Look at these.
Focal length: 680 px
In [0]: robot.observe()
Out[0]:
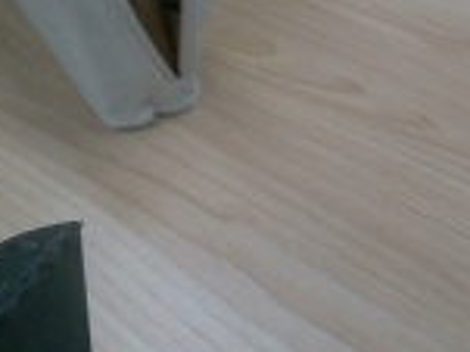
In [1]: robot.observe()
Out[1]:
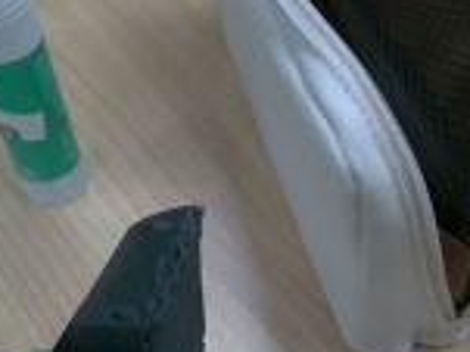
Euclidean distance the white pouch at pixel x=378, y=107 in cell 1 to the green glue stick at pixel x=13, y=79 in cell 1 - 12.2 centimetres
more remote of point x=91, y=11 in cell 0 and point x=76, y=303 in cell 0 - Point x=91, y=11 in cell 0
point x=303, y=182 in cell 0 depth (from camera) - 27.6 centimetres
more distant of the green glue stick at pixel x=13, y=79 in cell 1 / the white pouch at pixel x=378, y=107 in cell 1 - The green glue stick
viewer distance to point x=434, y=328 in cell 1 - 20.8 centimetres
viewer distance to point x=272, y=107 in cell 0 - 30.7 centimetres
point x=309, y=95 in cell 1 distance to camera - 16.4 centimetres
